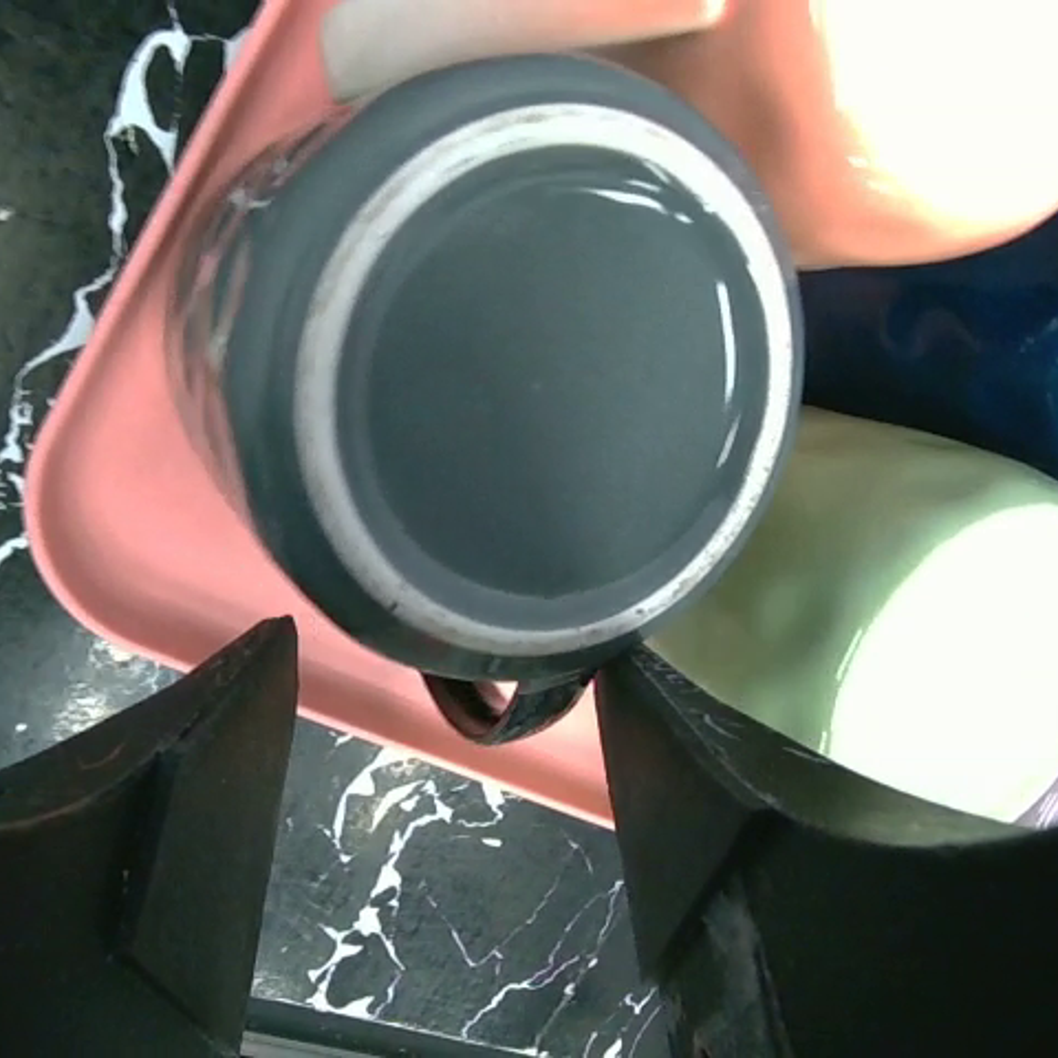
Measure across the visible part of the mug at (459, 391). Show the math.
Real size ≈ 7.7 cm
Edges: (273, 556), (732, 150)
Apparent size = √((732 - 273)² + (556 - 150)²) = 613 px
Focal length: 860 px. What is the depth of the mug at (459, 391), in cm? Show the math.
Depth = focal length × real size / apparent size = 860 × 7.7 / 613 = 10.8 cm
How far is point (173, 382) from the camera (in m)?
0.163
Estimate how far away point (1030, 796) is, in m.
0.170
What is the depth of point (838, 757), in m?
0.146
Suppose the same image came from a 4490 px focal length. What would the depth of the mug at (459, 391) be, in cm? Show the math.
Depth = focal length × real size / apparent size = 4490 × 7.7 / 613 = 56.4 cm
